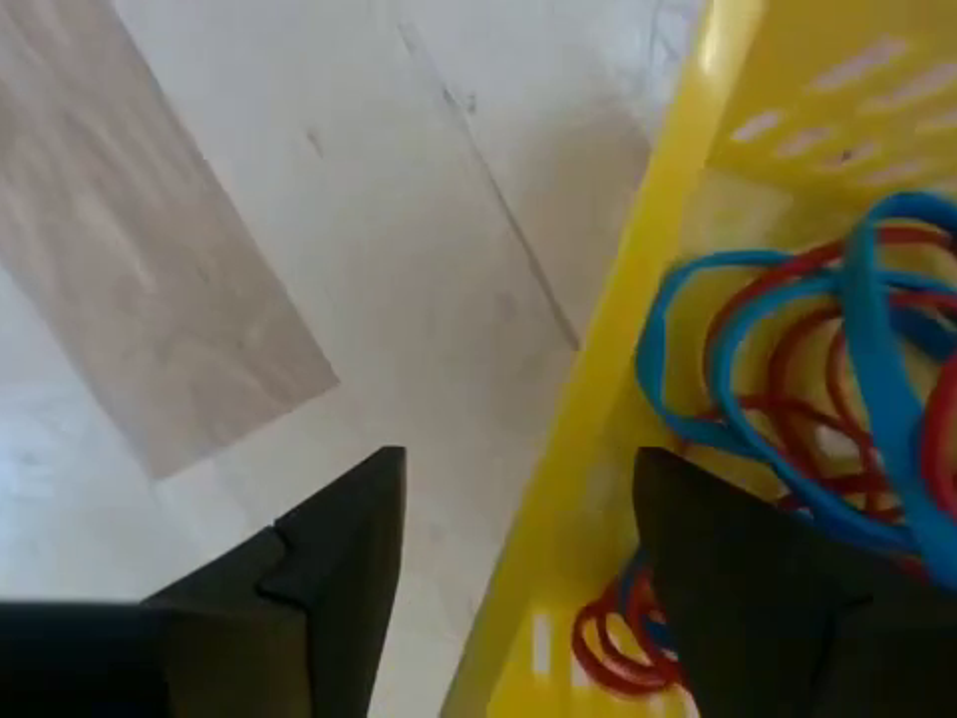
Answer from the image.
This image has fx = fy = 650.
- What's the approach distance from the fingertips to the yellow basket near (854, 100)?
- 0.8cm
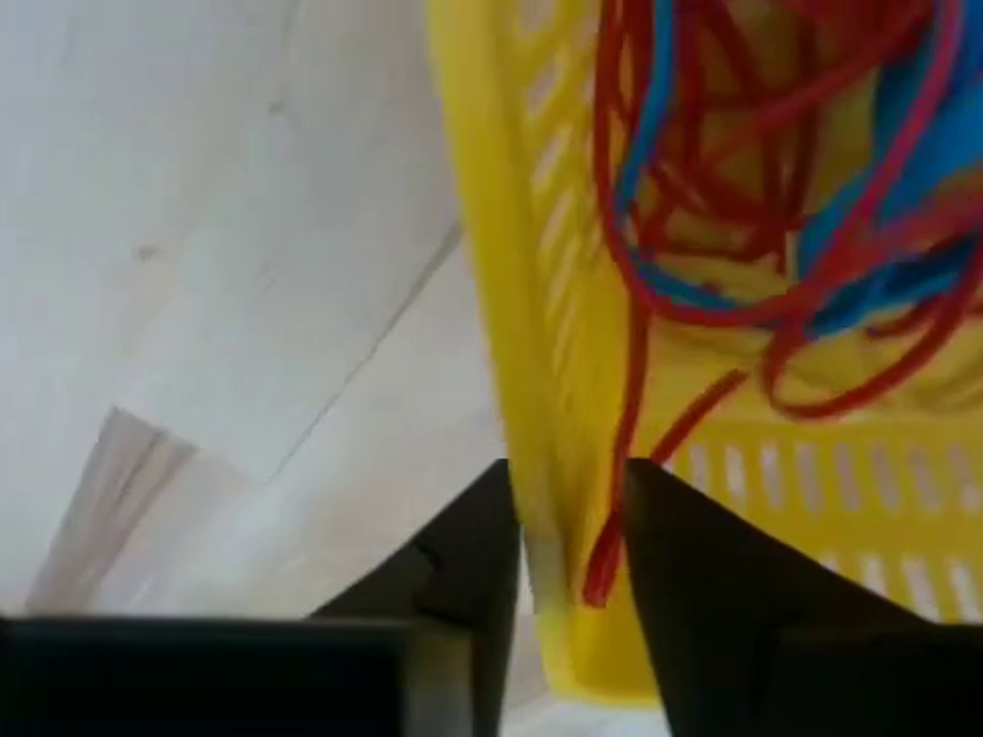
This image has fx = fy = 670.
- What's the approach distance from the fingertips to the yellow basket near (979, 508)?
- 1.0cm
